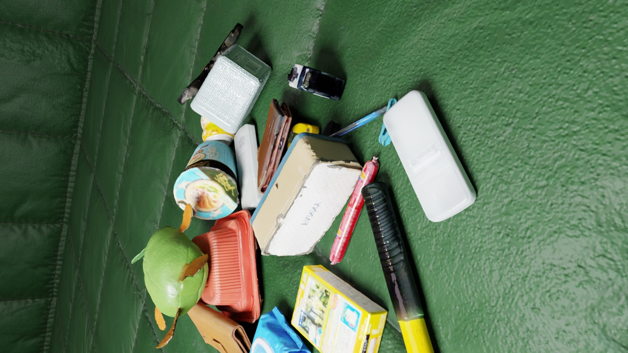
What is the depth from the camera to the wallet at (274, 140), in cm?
68.0
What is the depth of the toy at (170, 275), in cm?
73.2
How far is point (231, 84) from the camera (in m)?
0.719
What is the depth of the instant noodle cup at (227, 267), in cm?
77.8
